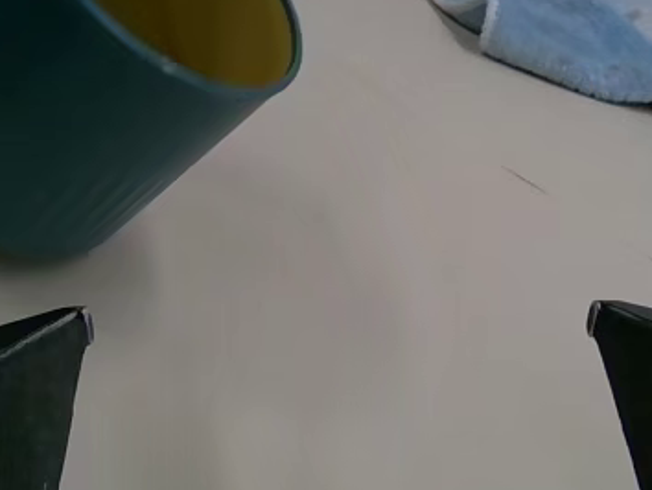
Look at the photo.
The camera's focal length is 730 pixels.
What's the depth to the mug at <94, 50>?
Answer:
About 152 mm
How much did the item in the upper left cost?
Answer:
Can't tell from the photo.
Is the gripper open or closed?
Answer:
It is open.
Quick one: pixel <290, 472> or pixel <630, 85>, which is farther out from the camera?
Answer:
Pixel <630, 85>
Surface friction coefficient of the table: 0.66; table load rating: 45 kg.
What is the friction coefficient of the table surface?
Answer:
The table surface's friction coefficient is 0.66.
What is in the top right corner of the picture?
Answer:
A light blue fuzzy cloth.
